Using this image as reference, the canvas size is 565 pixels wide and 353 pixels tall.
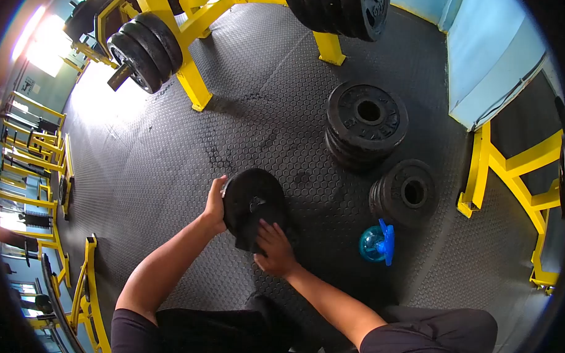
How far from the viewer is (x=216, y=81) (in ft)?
2.276

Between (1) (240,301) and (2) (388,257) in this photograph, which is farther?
(1) (240,301)

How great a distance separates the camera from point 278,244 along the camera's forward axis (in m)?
0.447

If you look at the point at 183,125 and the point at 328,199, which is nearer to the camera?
the point at 328,199

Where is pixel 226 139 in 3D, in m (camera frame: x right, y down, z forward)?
(-0.193, -0.128, 0.632)

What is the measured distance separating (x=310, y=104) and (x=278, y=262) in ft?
1.601

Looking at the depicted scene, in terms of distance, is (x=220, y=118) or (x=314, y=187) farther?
(x=220, y=118)

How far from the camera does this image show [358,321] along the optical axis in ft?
0.877

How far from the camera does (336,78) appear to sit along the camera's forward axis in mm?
589

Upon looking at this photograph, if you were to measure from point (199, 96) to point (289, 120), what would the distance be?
0.358m

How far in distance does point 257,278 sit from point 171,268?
321 mm

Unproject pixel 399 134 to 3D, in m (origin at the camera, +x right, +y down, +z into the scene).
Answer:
(0.246, -0.089, 0.341)

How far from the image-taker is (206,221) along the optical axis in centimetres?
35.7

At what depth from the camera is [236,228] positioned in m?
0.425

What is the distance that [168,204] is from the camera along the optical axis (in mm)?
638

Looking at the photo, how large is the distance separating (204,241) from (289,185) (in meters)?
0.296

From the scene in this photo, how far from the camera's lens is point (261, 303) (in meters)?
0.494

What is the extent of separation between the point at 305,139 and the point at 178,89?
0.657 metres

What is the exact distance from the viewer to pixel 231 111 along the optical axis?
2.122ft

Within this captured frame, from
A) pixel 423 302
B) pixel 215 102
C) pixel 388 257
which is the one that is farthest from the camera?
pixel 215 102

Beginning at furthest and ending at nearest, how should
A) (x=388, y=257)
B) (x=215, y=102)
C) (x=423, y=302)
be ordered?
1. (x=215, y=102)
2. (x=423, y=302)
3. (x=388, y=257)

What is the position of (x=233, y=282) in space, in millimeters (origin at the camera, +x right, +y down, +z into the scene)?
(-159, 348, 541)

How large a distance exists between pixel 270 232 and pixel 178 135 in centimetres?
54.2
